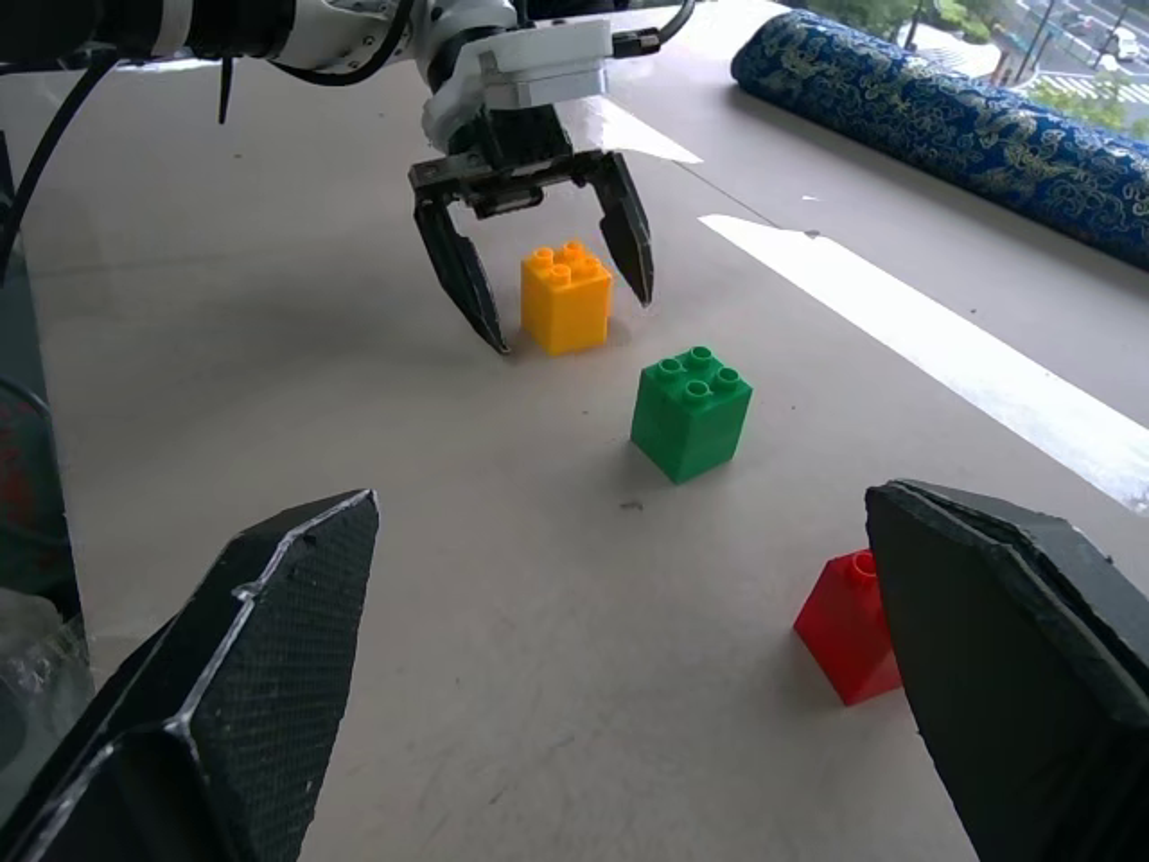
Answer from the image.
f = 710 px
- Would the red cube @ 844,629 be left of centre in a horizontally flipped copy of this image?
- yes
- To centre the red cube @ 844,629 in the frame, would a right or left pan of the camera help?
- right
